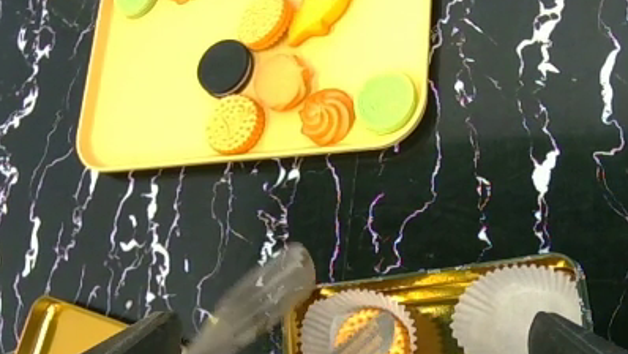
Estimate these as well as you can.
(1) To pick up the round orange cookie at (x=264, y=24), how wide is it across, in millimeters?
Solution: Just about 47 millimeters.
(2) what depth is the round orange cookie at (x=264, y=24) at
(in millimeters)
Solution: Looks like 465 millimeters.
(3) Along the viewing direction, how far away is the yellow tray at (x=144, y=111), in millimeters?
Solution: Roughly 514 millimeters.
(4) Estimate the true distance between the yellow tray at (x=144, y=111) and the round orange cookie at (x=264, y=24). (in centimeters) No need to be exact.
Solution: Just about 13 centimeters.
